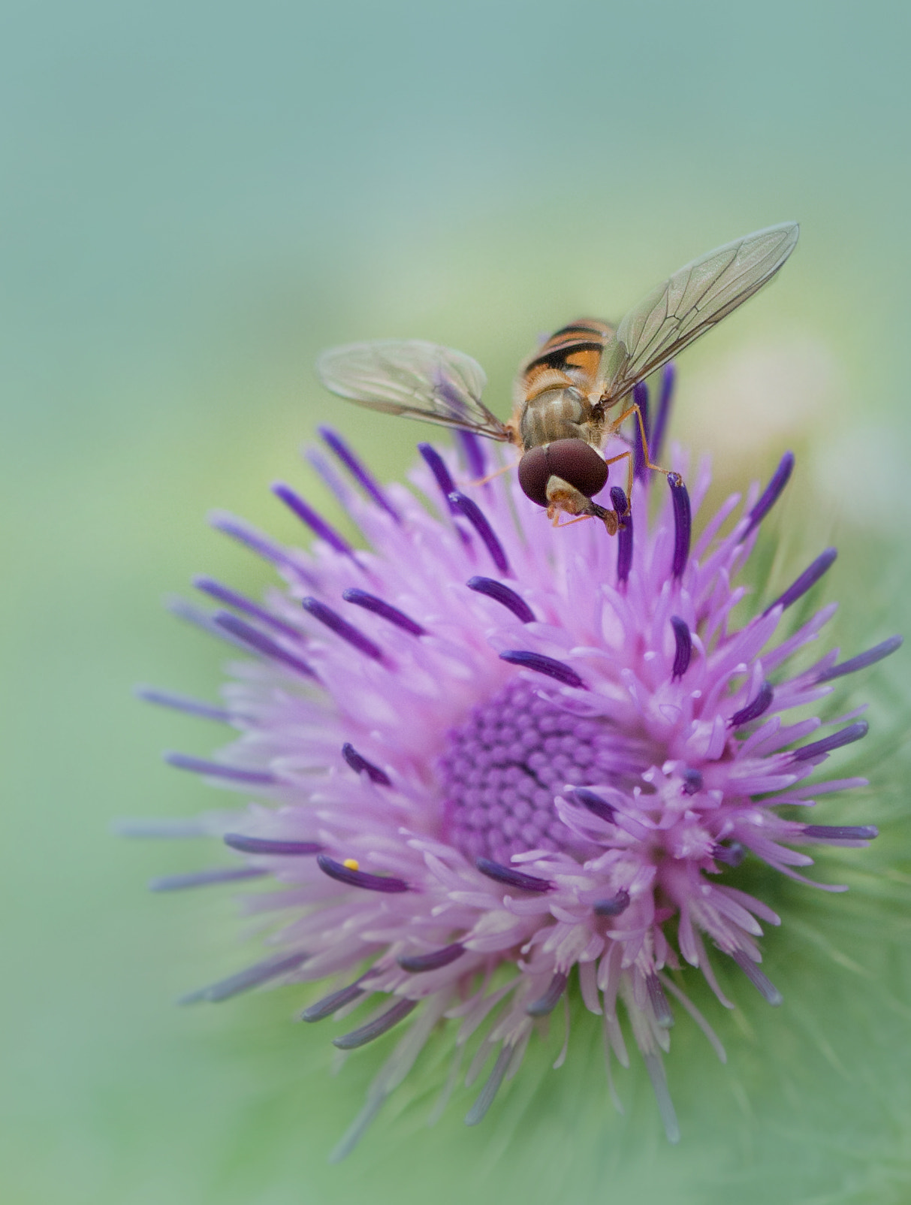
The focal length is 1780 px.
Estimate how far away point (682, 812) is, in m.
0.07
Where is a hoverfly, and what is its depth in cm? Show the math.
Position in the image: (563, 374)
Edge pixels: (350, 399), (794, 243)
Size in the image = sqrt((794 - 350)^2 + (399 - 243)^2) = 471 px
True size ≈ 1.9 cm
Depth = focal length * true size / size in the image = 1780 * 1.9 / 471 = 7.2 cm
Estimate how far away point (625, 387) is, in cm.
7.1
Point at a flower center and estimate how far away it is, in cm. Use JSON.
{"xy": [523, 774], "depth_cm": 7.1}
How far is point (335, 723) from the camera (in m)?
0.08
